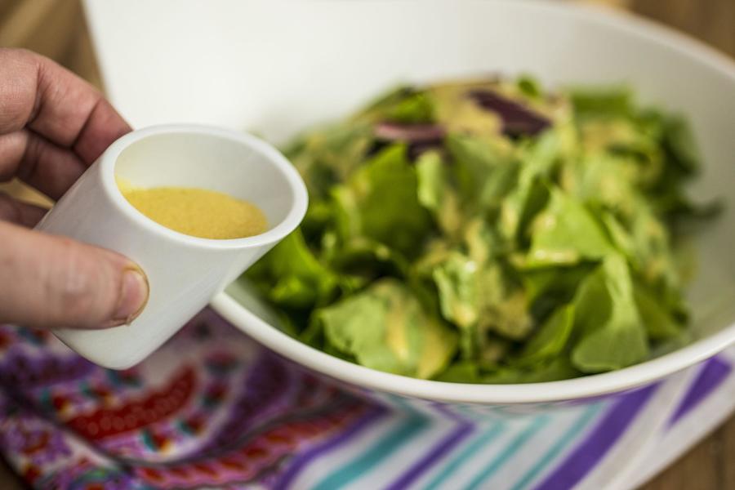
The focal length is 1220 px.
- Please work out how wide the white ceramic cup is. Round it.
- About 4 centimeters
- Identify the one closer to the camera: the romaine lettuce piece at (388, 331) or the white ceramic cup.
- The white ceramic cup
